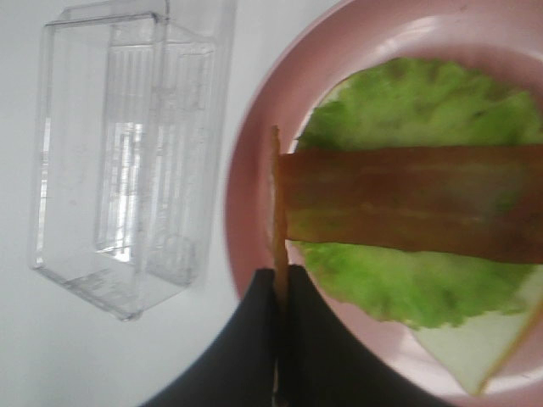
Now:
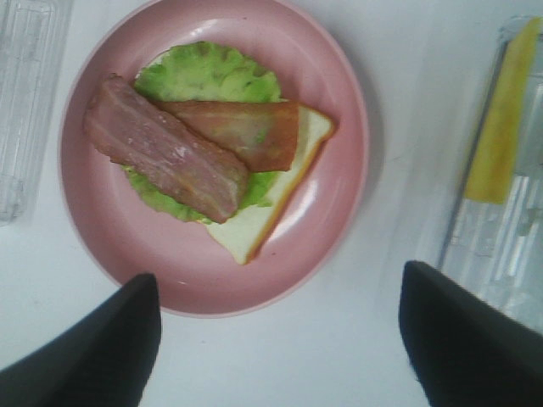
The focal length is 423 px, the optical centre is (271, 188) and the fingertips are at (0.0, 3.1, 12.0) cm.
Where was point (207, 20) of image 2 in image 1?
[402, 25]
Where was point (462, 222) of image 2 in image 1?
out of view
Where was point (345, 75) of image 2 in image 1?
out of view
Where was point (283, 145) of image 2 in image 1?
out of view
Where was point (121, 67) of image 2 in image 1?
[287, 107]
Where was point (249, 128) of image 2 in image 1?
[486, 187]
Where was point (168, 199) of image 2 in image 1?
[355, 288]
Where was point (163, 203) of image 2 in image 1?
[347, 291]
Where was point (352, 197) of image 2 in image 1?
out of view
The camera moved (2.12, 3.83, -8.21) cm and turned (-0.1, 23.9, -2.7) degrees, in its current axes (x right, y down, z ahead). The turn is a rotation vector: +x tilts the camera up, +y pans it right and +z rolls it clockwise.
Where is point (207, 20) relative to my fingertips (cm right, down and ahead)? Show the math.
Match in image 1: (402, 25)
Lens distortion: small, but the shift is too small to rely on once the turn is undone
Depth ≈ 28.5 cm
Right of the camera = (x − centre x) × depth / focal length = (207 − 271) × 28.5 / 423 = -4.3 cm
Down from the camera = (y − centre y) × depth / focal length = (20 − 188) × 28.5 / 423 = -11.3 cm
Offset = (right, down, depth) − fingertips = (-4.3, -11.3, 28.5) − (0.0, 3.1, 12.0) = (-4.3, -14.4, 16.5) cm
Is that point where the fingertips would close? no
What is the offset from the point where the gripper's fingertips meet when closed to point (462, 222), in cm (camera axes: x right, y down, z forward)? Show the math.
Match in image 1: out of view, so can't triangulate
Depth ≈ 26.8 cm
Right of the camera = (x − centre x) × depth / focal length = (462 − 271) × 26.8 / 423 = 12.1 cm
Down from the camera = (y − centre y) × depth / focal length = (222 − 188) × 26.8 / 423 = 2.2 cm
Offset = (right, down, depth) − fingertips = (12.1, 2.2, 26.8) − (0.0, 3.1, 12.0) = (12.1, -0.9, 14.8) cm
Is that point where the fingertips would close? no
